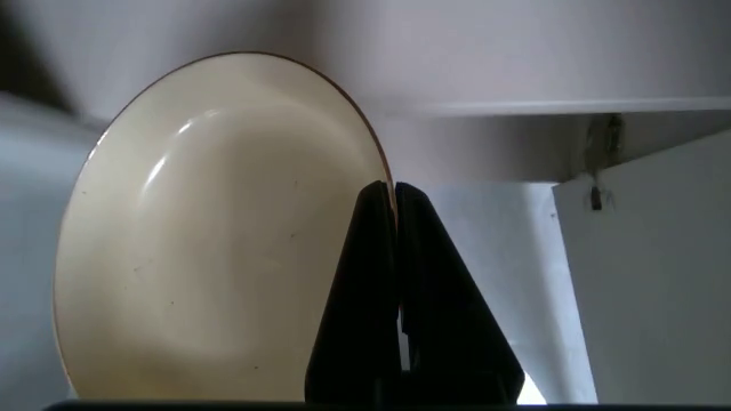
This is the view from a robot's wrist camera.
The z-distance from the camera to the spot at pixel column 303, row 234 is 16.1cm.
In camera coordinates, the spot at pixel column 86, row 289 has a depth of 15.7cm.
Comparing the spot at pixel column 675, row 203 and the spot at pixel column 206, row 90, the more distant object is the spot at pixel column 675, row 203.
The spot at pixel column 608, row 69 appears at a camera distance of 19.3cm.
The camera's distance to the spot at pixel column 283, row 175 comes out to 16.2cm.
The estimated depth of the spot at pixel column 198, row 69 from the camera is 15.4cm.
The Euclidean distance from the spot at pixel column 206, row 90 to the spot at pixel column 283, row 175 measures 4.9cm.
